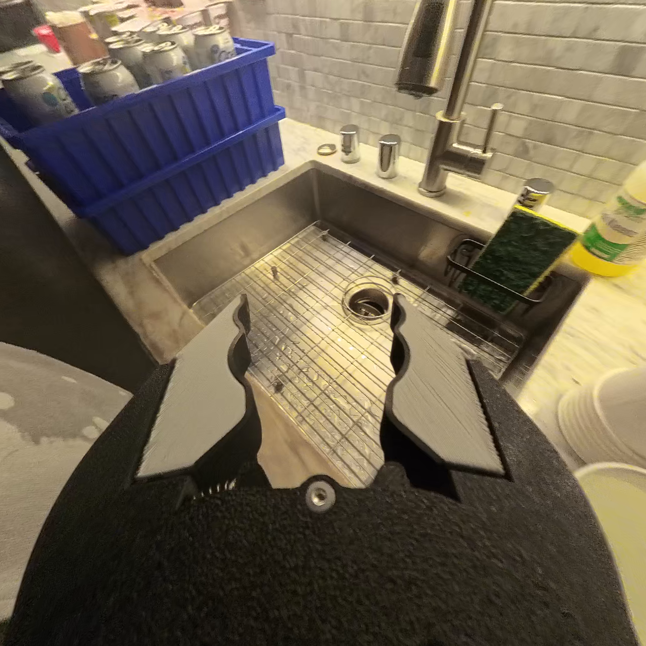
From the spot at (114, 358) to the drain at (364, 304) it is 0.75 m.
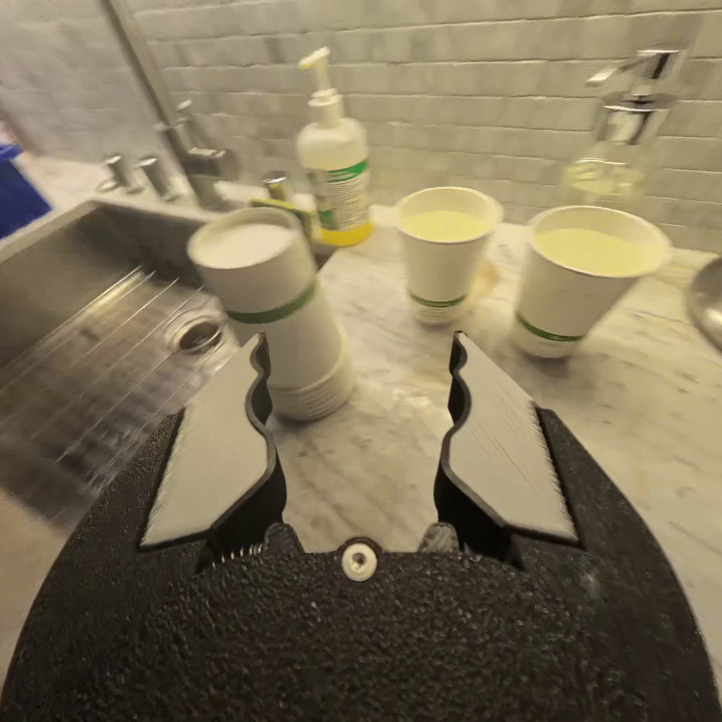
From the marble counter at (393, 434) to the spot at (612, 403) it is 0.19 m.
